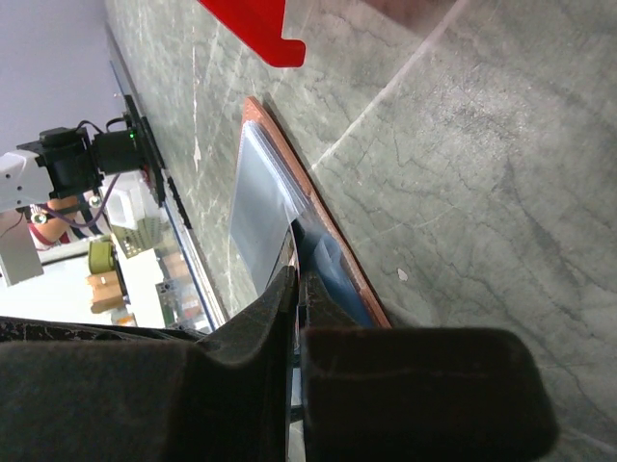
Operator: What's the distance to the spot at x=46, y=295 from the camera position?
Robot: around 286.7 centimeters
Operator: The spot at x=180, y=173 — depth?
Robot: around 39.8 centimeters
Operator: The spot at x=46, y=295 is how far from the spot at x=82, y=261?
Robot: around 34.7 centimeters
Operator: checking depth order, the spot at x=599, y=202 or the spot at x=82, y=261 nearer the camera?
Robot: the spot at x=599, y=202
